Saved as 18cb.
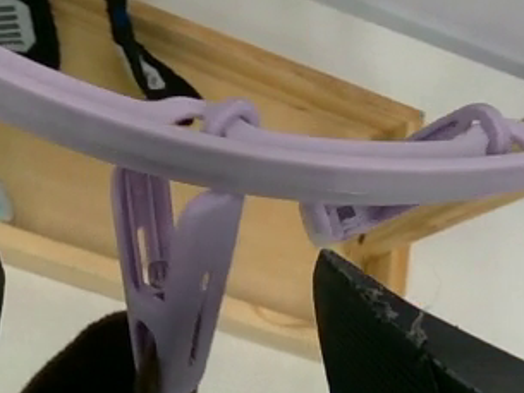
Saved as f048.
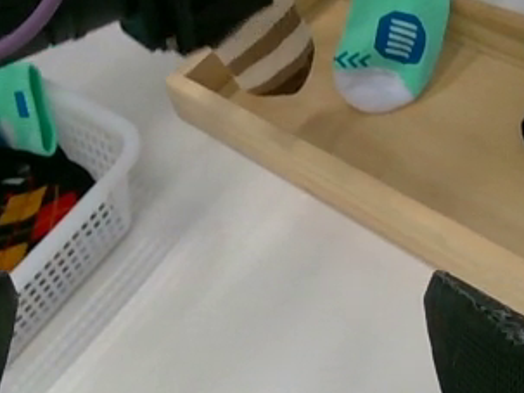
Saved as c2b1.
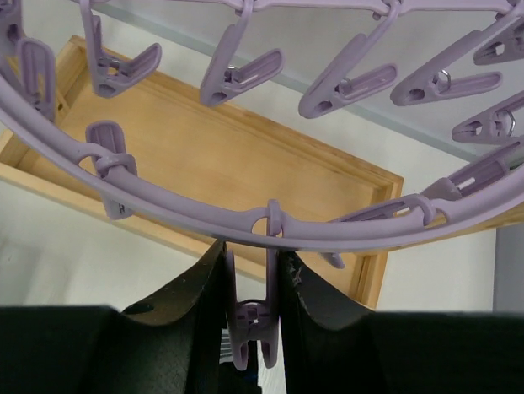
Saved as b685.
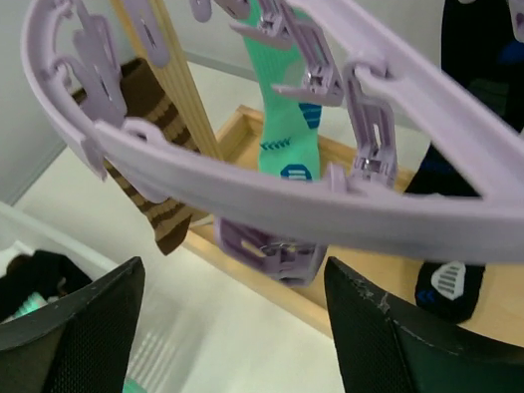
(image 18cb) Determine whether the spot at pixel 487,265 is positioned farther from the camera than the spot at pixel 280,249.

yes

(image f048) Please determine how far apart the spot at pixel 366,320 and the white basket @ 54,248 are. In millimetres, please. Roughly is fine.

about 234 millimeters

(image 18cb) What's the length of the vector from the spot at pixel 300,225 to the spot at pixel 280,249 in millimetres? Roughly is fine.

about 30 millimeters

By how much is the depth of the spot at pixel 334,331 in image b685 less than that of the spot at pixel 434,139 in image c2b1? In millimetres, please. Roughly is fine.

528 millimeters

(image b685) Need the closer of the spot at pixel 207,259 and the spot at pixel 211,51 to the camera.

the spot at pixel 207,259

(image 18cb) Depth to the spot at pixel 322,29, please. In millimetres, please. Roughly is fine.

about 689 millimeters

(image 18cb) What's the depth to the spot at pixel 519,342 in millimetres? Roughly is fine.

about 660 millimeters

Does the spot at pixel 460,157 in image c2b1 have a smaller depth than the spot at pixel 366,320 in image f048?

no

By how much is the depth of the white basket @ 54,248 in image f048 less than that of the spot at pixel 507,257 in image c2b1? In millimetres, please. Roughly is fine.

132 millimeters

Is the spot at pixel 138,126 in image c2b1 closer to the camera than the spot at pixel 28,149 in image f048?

yes

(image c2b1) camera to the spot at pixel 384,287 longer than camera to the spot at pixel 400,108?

no

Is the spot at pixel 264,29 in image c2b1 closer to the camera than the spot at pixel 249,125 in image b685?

yes

